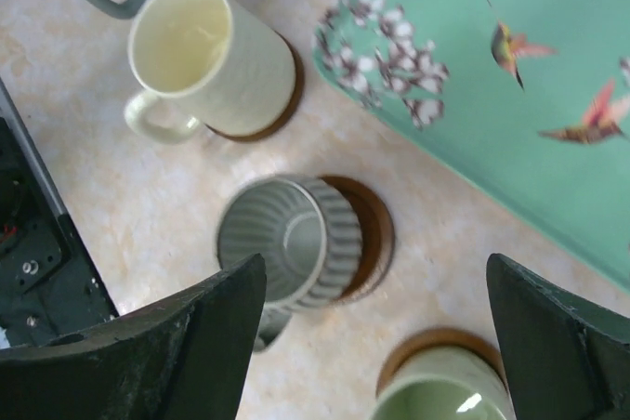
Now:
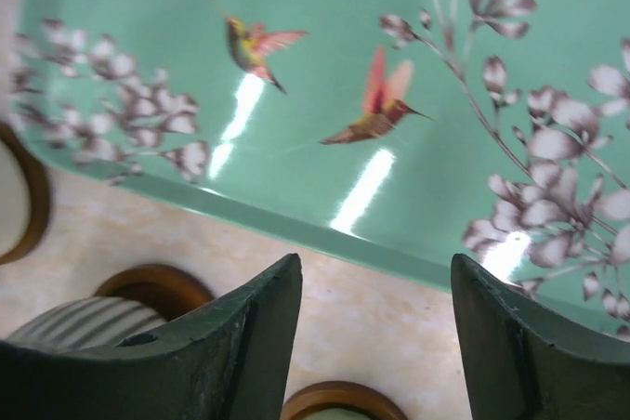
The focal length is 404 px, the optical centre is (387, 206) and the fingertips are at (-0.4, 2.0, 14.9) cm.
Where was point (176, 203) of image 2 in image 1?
[409, 137]
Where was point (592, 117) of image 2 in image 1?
out of view
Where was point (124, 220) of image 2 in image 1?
[345, 139]
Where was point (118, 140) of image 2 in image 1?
[373, 79]
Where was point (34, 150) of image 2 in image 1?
[315, 64]
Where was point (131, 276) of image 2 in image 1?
[336, 180]
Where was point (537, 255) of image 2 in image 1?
out of view
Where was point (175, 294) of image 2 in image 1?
[365, 206]
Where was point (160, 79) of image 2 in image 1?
[427, 48]
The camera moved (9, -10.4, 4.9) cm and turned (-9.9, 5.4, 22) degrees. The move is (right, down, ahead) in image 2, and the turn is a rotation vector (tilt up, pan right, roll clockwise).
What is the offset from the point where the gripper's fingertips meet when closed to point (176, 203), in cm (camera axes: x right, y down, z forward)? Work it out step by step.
In image 1: (409, 137)
Lens distortion: small
Corrected for the turn = (409, 137) rotated by (9.9, -5.4, -22) degrees = (329, 68)
Shift in x = 329 − 176 = 153 px
Pixels from centre = 329 − 387 = -58 px
Depth = (focal length × move right − pixels from centre × move ahead) ÷ shift = (404 × 9 − (-58) × 4.9) ÷ 153 = (3636 − (-284.2)) ÷ 153 = 3920.2 ÷ 153 = 25.6 cm
Right of the camera = (x − centre x) × depth ÷ focal length = (176 − 387) × 25.6 ÷ 404 = -13.4 cm
Down from the camera = (y − centre y) × depth ÷ focal length = (203 − 206) × 25.6 ÷ 404 = -0.2 cm
Offset = (right, down, depth) − fingertips = (-13.4, -0.2, 25.6) − (-0.4, 2.0, 14.9) = (-13.0, -2.2, 10.7) cm
Would the fingertips close on that exact spot? no
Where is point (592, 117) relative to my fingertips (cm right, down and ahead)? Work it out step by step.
In image 1: out of view, so can't triangulate
Depth by eye ≈ 23.1 cm
Right of the camera ≈ 11.9 cm
Down from the camera ≈ -5.1 cm
Offset = (right, down, depth) − fingertips = (11.9, -5.1, 23.1) − (-0.4, 2.0, 14.9) = (12.3, -7.1, 8.2) cm
Would the fingertips close on that exact spot? no
